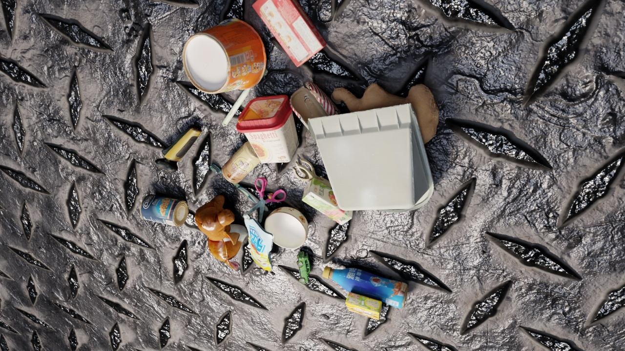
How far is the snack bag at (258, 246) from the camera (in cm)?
117.3
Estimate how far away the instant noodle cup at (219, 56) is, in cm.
92.9
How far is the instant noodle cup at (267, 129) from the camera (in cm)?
99.4
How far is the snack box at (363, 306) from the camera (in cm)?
116.2
